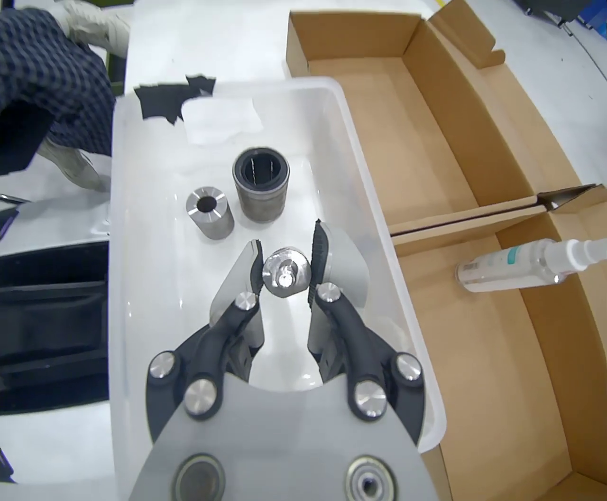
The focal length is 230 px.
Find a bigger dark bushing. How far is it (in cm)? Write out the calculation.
Location: (261, 190)
Opposite edges: (237, 191), (289, 177)
Apparent size = √((289 - 237)² + (191 - 177)²) = 54 px
Physical size ≈ 4.8 cm
Depth = focal length × physical size / apparent size = 230 × 4.8 / 54 = 20.4 cm
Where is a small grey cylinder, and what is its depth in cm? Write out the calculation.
Location: (210, 213)
Opposite edges: (196, 225), (227, 200)
Apparent size = √((227 - 196)² + (225 - 200)²) = 40 px
Physical size ≈ 3.7 cm
Depth = focal length × physical size / apparent size = 230 × 3.7 / 40 = 21.3 cm
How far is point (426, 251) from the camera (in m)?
0.269
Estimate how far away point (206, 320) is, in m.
0.231
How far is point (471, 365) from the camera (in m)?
0.234
